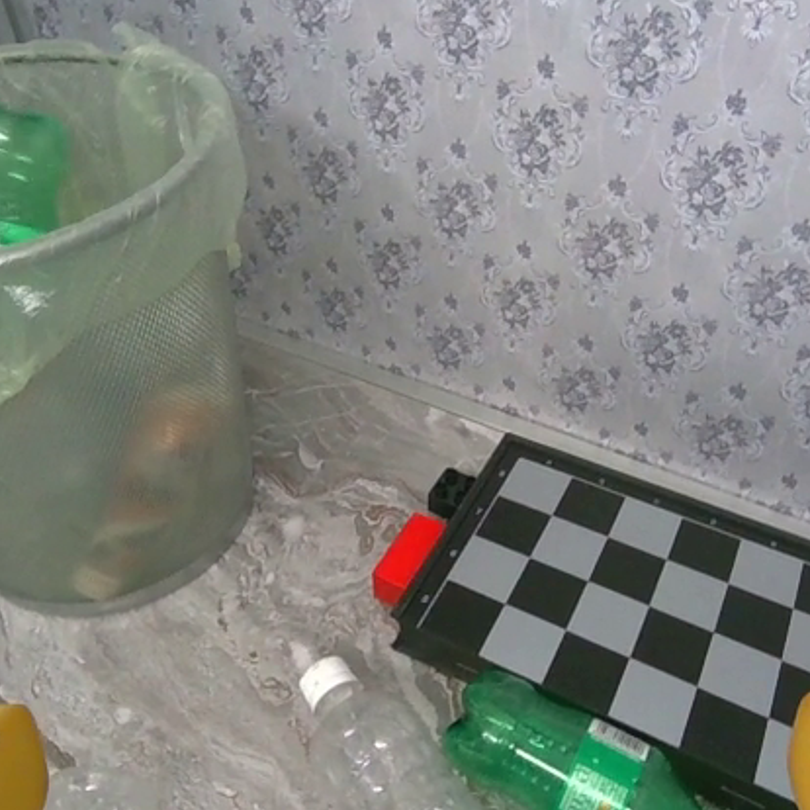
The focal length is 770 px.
To pan the camera from the green bottle @ 603,779 toward the red block @ 411,556, which way should it turn, right or left? left
Starting a slow downward pan at the top of the picture, which would a viewer see before the other: the green bottle @ 603,779 or the red block @ 411,556? the red block
Looking from the camera, on which side of the green bottle @ 603,779 would you find the red block @ 411,556, left or right? left
Which side of the photo, bottom or top, should a crop start from so that the green bottle @ 603,779 disappears before the red block @ 411,556? bottom
